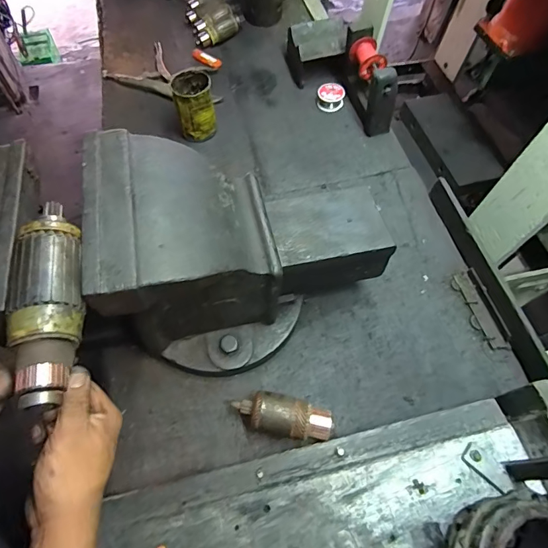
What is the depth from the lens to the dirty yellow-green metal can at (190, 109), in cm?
78.4
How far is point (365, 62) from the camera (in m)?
0.740
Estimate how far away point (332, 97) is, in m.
0.841
